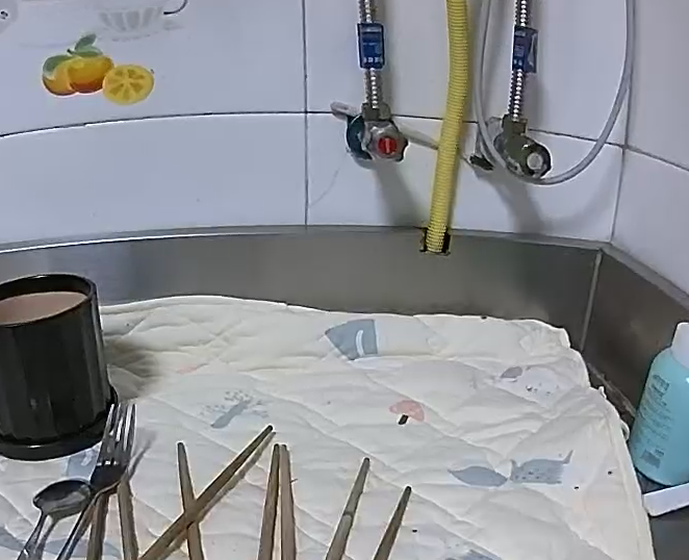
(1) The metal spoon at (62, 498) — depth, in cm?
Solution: 37.7
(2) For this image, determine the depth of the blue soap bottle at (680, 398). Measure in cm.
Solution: 44.3
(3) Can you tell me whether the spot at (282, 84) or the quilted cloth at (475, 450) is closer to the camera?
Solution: quilted cloth at (475, 450)
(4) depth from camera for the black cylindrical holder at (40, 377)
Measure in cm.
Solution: 40.6
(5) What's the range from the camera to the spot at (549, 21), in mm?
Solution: 573
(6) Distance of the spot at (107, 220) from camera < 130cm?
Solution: yes
